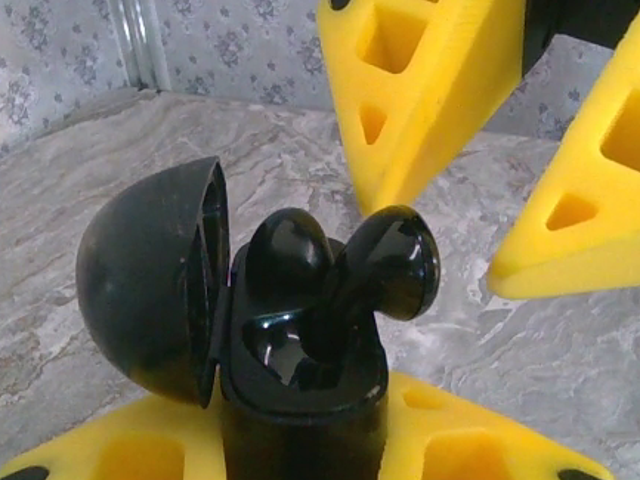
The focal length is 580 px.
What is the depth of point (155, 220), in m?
0.07
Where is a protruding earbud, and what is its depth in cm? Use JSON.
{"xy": [385, 272], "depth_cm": 6.6}
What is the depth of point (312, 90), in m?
0.71
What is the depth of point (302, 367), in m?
0.07
